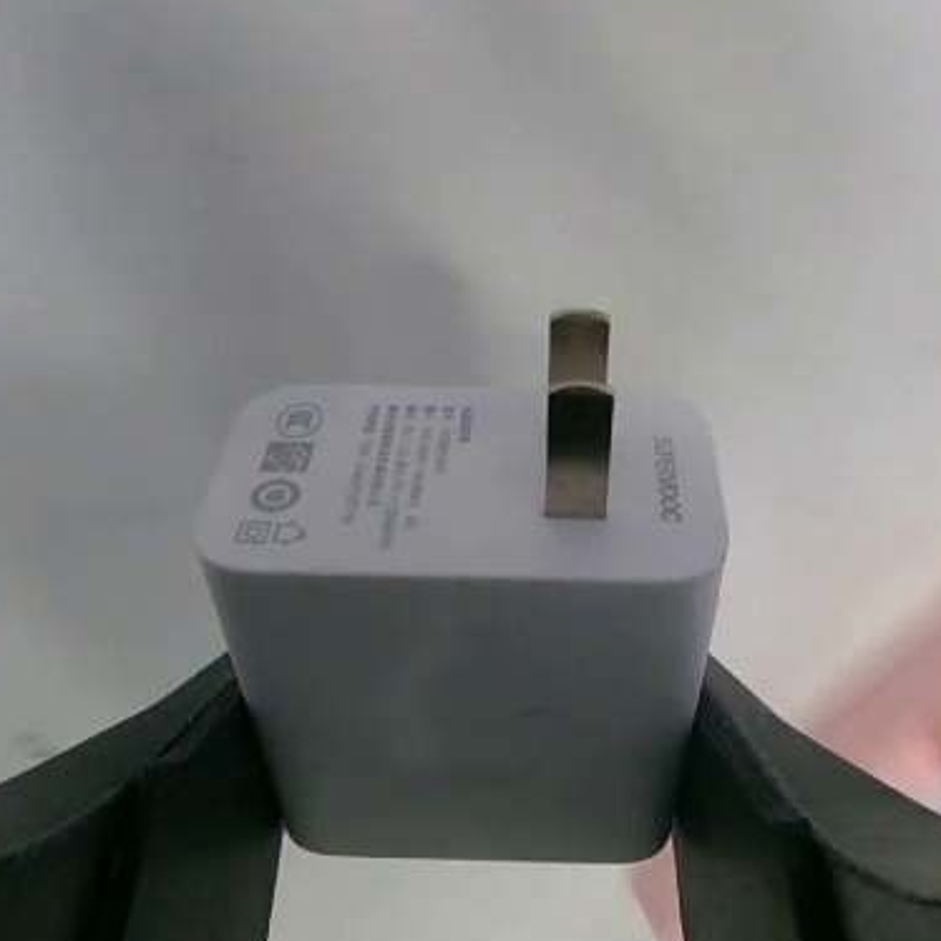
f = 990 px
Q: Can you estimate how wide the white plug actually is?
A: 5.3 cm or so.
Q: How far is the white plug from where the picture was taken?
A: About 9.3 cm.
